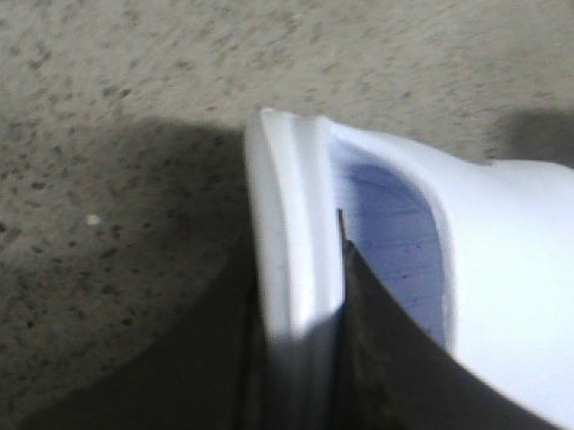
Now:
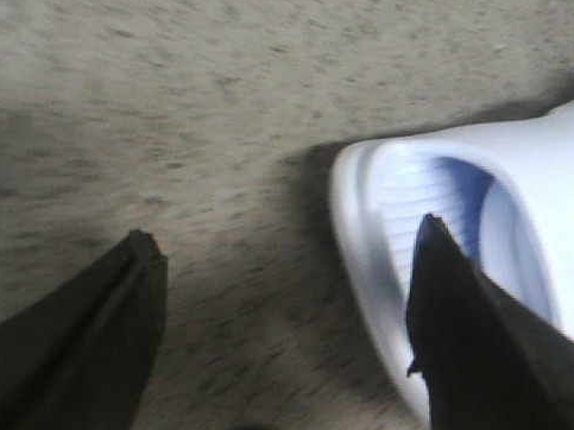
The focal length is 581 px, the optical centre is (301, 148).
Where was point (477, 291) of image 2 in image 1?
on the gripper
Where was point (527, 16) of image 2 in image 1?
[432, 67]
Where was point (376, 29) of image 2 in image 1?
[288, 59]
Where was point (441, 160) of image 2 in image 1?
moved
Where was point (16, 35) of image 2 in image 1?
out of view
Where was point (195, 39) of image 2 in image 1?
[85, 43]
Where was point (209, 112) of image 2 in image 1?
[94, 128]
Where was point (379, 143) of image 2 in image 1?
moved
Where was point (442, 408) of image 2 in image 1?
on the gripper
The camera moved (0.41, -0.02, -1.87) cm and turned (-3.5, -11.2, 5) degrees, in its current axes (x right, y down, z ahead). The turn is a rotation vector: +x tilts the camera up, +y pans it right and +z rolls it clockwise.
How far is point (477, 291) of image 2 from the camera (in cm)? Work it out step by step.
Same point in image 1: it moves with the camera, so can't triangulate
Depth by eye ≈ 9.4 cm
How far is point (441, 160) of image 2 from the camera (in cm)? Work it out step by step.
Same point in image 1: it moved, so can't triangulate
Depth by eye ≈ 18.4 cm
